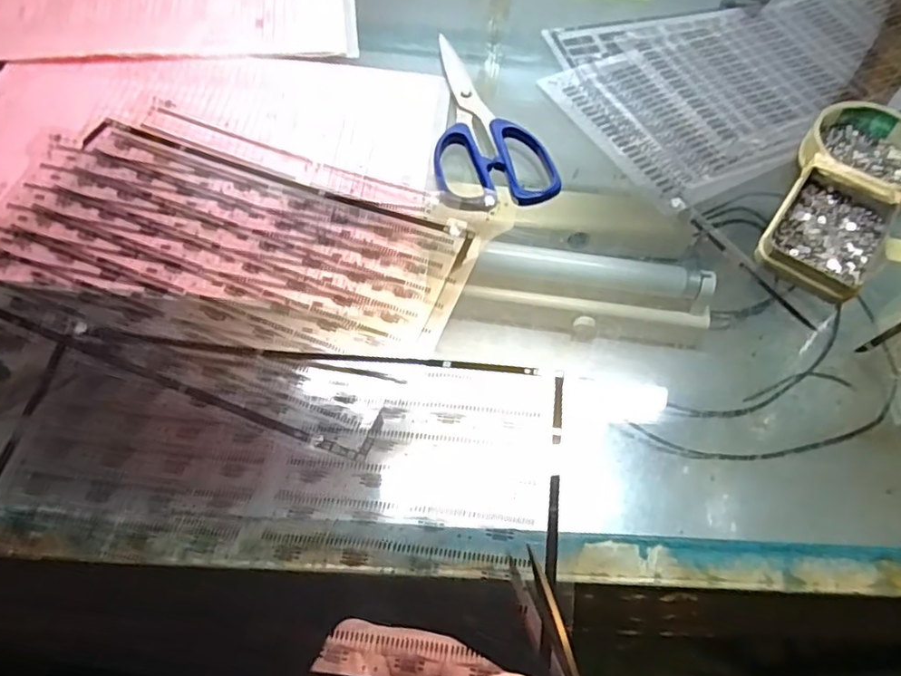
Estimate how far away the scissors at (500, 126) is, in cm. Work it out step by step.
Edges: (439, 53), (561, 188)
True span parallel to the image plane ≈ 12.4 cm
Apparent span = √((561 − 439)² + (188 − 53)²) = 182 px
Focal length ≈ 600 px
Distance = focal length × true span / apparent span = 600 × 12.4 / 182 = 40.9 cm
